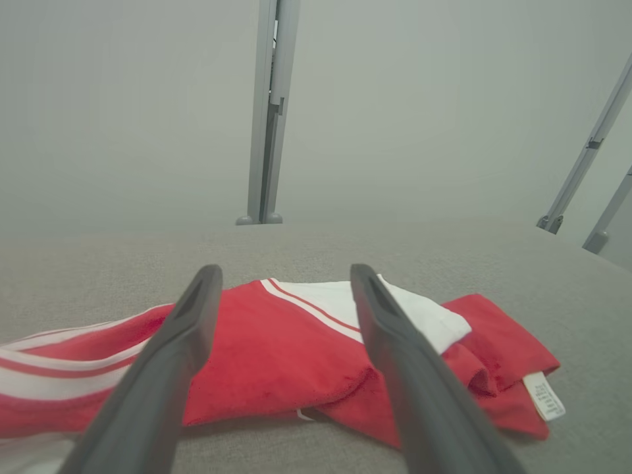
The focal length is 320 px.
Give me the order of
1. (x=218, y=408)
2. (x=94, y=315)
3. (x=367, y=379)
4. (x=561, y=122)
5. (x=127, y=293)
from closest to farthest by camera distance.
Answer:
(x=218, y=408) < (x=367, y=379) < (x=94, y=315) < (x=127, y=293) < (x=561, y=122)

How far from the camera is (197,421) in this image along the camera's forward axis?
6.23 inches

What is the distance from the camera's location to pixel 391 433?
0.18 metres

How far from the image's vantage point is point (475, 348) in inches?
9.16

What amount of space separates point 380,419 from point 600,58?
1.16 m

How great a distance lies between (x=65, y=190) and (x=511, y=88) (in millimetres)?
1034

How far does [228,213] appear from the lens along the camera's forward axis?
723mm

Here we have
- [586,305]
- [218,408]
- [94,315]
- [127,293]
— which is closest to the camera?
[218,408]

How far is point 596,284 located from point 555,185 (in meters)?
0.79

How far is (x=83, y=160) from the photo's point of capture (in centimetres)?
56.3

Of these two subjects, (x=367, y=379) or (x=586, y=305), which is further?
(x=586, y=305)

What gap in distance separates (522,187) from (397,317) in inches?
45.02

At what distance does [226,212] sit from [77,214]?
0.968 ft

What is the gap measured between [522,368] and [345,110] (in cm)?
61.5

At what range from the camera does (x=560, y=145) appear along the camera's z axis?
3.279 feet

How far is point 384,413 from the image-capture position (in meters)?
0.18

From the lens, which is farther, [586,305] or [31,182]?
[31,182]

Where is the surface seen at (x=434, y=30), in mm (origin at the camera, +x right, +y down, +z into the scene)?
(247, -433, 701)

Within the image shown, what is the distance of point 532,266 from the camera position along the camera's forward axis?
1.480 feet

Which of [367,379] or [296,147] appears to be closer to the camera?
[367,379]

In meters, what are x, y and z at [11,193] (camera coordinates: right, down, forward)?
(-0.557, -0.082, 0.538)

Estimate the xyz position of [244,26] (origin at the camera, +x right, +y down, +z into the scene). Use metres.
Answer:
(-0.126, -0.373, 0.570)

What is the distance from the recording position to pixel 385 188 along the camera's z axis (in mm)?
855
